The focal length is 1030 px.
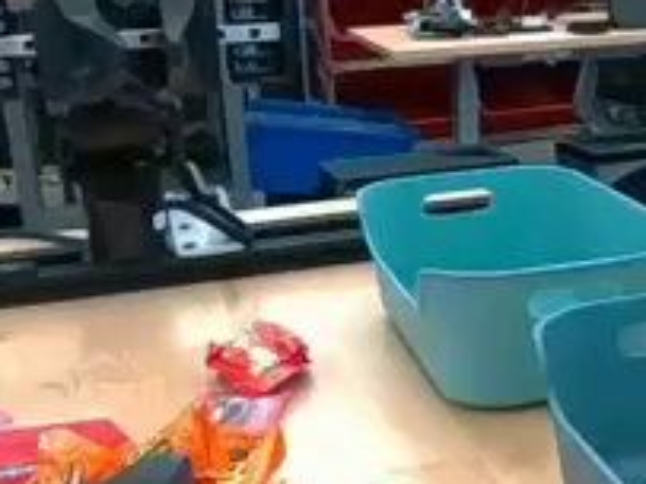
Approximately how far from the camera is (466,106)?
3292mm

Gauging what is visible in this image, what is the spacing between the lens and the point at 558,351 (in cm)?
42.3

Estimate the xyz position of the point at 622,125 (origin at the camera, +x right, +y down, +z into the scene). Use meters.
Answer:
(0.900, -0.345, 3.057)

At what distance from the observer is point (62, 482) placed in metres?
0.412

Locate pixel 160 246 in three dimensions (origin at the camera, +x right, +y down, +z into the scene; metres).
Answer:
(-0.117, 0.005, 0.770)

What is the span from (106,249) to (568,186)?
327mm

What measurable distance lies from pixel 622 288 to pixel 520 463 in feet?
0.331

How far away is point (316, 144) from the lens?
3133 millimetres

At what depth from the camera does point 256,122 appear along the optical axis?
320.8 centimetres

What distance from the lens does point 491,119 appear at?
3.457 m

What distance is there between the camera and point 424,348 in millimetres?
535

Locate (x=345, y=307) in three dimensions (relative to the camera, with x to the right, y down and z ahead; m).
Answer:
(0.016, 0.044, 0.686)

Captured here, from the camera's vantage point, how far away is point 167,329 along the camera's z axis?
671mm

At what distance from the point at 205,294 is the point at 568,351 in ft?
1.157

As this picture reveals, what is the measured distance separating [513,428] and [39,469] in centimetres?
22.4

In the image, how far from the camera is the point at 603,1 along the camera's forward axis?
10.689 ft
